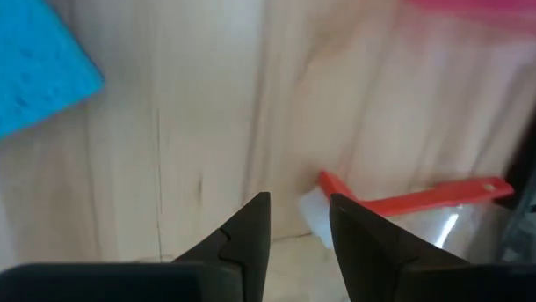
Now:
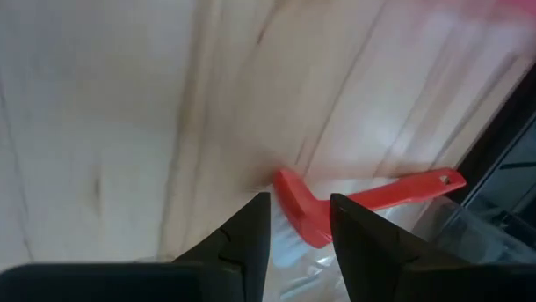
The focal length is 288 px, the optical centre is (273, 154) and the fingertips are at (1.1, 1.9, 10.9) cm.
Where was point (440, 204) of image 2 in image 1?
[492, 209]
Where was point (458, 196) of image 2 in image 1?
[508, 203]
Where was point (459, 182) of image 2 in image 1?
[504, 189]
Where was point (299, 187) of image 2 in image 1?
[341, 188]
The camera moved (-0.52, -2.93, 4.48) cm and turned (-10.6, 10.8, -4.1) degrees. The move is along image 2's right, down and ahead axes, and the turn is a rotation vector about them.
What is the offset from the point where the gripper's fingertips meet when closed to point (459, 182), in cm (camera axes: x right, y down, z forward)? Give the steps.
Match in image 1: (504, 189)
Lens distortion: small
With the camera's turn undone = (504, 189) rotated by (10.6, -10.8, 4.1) degrees = (423, 147)
Disparity in x = 423 - 459 = -36 px
Pixels from centre = 423 - 273 = 150 px
Depth = (focal length * move right - pixels from centre * move ahead) / disparity = (288 * (-0.52) - 150 * 4.48) / (-36) = (-149.76 - 672) / (-36) = -821.76 / (-36) = 22.8 cm
Right of the camera ~ 14.9 cm
Down from the camera ~ 2.2 cm
Offset = (right, down, depth) - fingertips = (14.9, 2.2, 22.8) - (1.1, 1.9, 10.9) = (13.8, 0.3, 11.9) cm
Would closing now pinch that exact spot? no
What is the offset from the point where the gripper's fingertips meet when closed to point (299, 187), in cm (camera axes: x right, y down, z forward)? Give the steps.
Match in image 1: (341, 188)
Lens distortion: small
With the camera's turn undone = (341, 188) rotated by (10.6, -10.8, 4.1) degrees = (285, 137)
Disparity in y = 137 - 187 = -50 px
Pixels from centre = 137 - 154 = -17 px
Depth = (focal length * move down - pixels from centre * move ahead) / disparity = (288 * (-2.93) - (-17) * 4.48) / (-50) = (-843.84 - (-76.16)) / (-50) = -767.68 / (-50) = 15.4 cm
Right of the camera = (x - centre x) * depth / focal length = (299 - 273) * 15.4 / 288 = 1.4 cm
Down from the camera = (y - centre y) * depth / focal length = (187 - 154) * 15.4 / 288 = 1.8 cm
Offset = (right, down, depth) - fingertips = (1.4, 1.8, 15.4) - (1.1, 1.9, 10.9) = (0.3, -0.1, 4.5) cm
Would closing now pinch that exact spot? no
